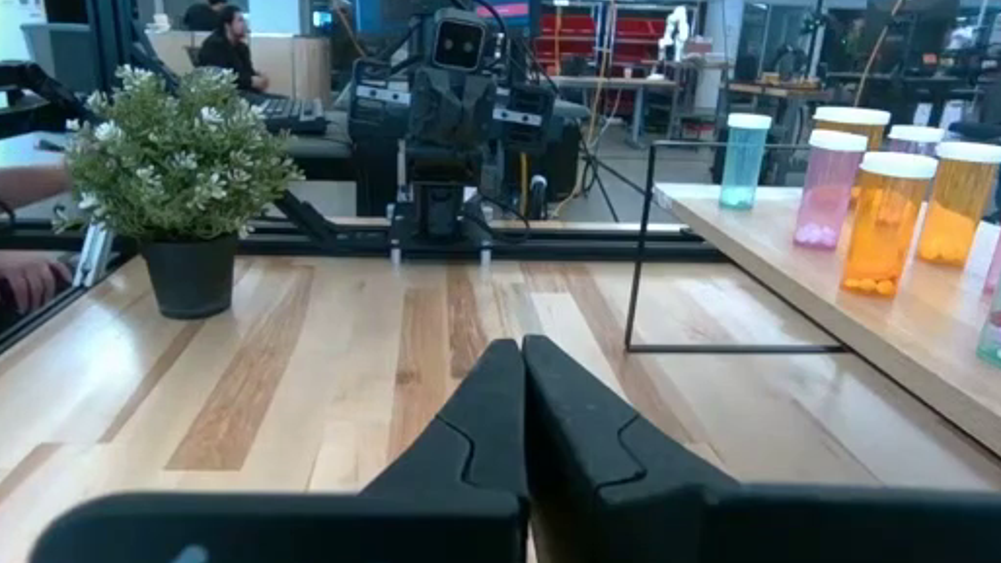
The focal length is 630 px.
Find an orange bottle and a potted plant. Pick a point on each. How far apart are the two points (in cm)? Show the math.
Orange bottle: at (898, 174), depth ~ 25.9 cm
Potted plant: at (180, 166), depth ~ 50.0 cm
Difference in the image plane ~ 40.3 cm
Depth difference = 50.0 - 25.9 = 24.1 cm
Distance = sqrt(difference in the image plane**2 + depth difference**2) = sqrt(40.3**2 + 24.1**2) = 47.0 cm
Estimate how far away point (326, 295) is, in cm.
64.8
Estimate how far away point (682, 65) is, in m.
4.31
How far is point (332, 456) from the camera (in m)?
0.40
